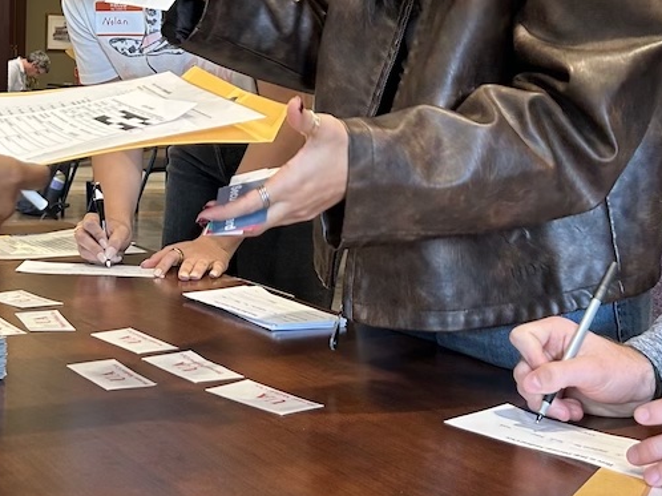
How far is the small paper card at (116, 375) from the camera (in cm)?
131.1
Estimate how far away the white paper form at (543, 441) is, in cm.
111.4
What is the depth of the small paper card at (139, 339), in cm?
147.4
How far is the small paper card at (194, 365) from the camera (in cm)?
134.5
